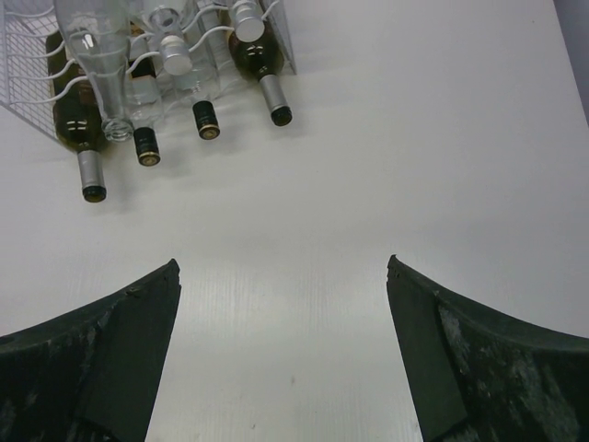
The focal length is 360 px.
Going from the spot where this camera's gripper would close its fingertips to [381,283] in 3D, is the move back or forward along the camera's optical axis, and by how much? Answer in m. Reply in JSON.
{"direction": "forward", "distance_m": 0.292}

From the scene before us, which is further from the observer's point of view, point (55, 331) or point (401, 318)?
point (401, 318)

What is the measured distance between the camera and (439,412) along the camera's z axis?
96 millimetres

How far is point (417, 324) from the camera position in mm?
113

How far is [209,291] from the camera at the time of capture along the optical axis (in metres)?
0.465

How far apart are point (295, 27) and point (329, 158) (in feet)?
0.822

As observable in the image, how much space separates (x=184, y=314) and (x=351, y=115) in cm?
35.6

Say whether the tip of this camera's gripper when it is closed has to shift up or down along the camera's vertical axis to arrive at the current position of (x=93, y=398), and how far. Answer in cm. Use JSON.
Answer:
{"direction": "down", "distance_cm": 2.2}

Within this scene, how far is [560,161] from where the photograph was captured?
18.18 inches

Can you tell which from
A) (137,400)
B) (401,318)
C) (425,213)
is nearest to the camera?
(137,400)

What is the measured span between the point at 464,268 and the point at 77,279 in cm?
50.8

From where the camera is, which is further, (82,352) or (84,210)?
(84,210)

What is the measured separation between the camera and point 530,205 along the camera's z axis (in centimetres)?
44.9

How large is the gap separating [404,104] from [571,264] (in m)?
0.293

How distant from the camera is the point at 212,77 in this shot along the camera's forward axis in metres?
0.511

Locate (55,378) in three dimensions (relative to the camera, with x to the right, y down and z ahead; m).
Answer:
(-0.049, 0.032, 0.072)

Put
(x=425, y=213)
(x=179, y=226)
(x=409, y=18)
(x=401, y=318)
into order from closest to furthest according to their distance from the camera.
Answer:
(x=401, y=318), (x=425, y=213), (x=179, y=226), (x=409, y=18)

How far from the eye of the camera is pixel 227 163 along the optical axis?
0.522m

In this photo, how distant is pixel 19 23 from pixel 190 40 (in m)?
0.411

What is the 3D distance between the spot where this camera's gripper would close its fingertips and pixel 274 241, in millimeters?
327

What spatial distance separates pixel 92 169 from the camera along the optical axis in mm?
479

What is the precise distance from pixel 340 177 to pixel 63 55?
1.429 feet

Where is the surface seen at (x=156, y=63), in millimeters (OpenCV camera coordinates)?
(-198, -226, 507)

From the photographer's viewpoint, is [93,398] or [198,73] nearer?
[93,398]

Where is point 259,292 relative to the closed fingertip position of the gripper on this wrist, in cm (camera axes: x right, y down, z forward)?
(-4.2, 6.8, 30.7)

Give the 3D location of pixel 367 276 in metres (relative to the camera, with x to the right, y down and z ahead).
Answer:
(0.087, 0.066, 0.445)

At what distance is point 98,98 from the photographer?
0.406m
